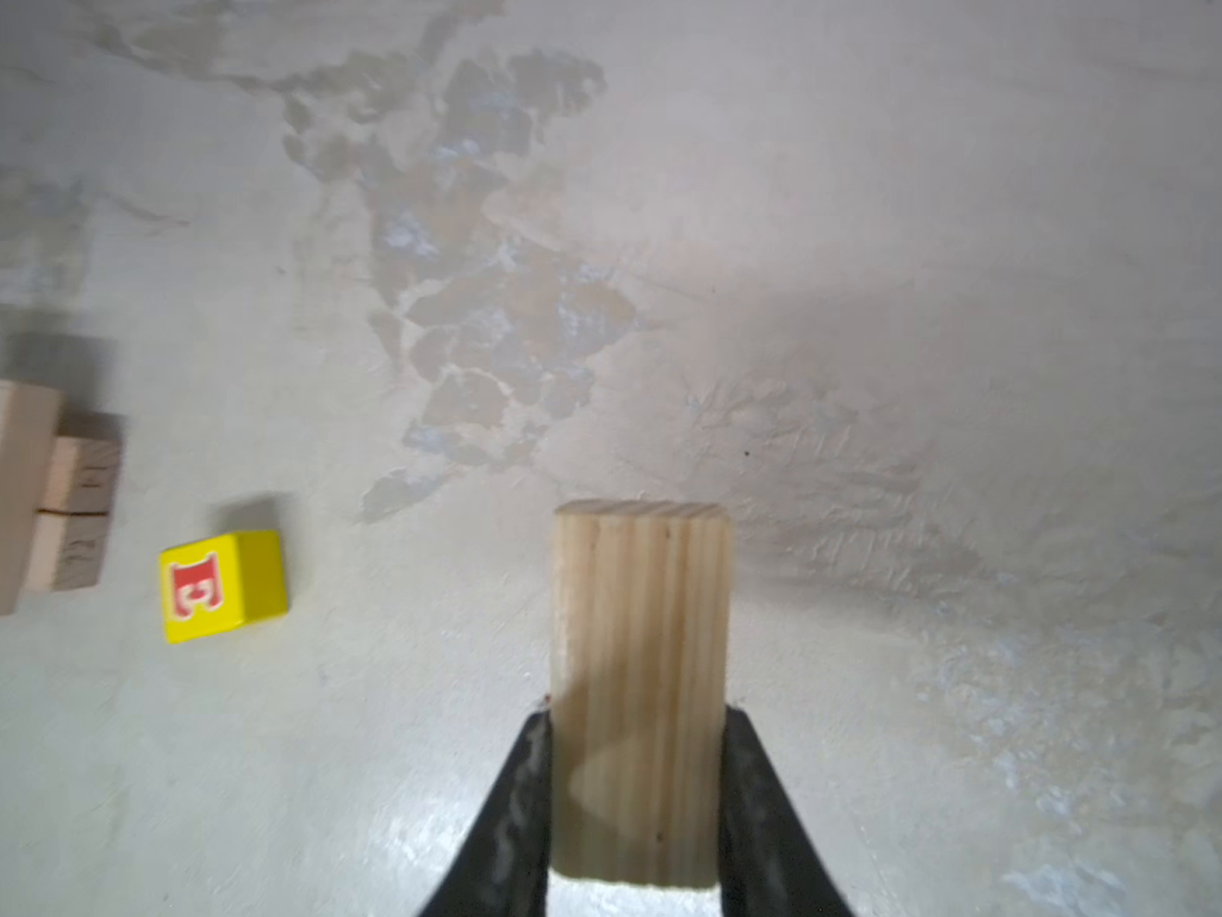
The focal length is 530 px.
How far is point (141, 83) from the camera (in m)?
0.220
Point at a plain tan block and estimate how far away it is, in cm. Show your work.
Position in the image: (68, 544)
Edges: (62, 589), (73, 516)
Apparent size = √((73 − 62)² + (589 − 516)²) = 74 px
Physical size ≈ 2.5 cm
Distance = focal length × physical size / apparent size = 530 × 2.5 / 74 = 17.9 cm
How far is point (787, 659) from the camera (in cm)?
16.2
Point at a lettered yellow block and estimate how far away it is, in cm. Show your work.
Position in the image: (224, 573)
Edges: (210, 539), (232, 628)
Apparent size = √((232 − 210)² + (628 − 539)²) = 92 px
Physical size ≈ 2.8 cm
Distance = focal length × physical size / apparent size = 530 × 2.8 / 92 = 16.1 cm
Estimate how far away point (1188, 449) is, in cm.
15.5
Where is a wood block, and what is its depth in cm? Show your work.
Position in the image: (644, 561)
Edges: (551, 691), (723, 695)
Apparent size = √((723 − 551)² + (695 − 691)²) = 172 px
Physical size ≈ 2.8 cm
Distance = focal length × physical size / apparent size = 530 × 2.8 / 172 = 8.6 cm
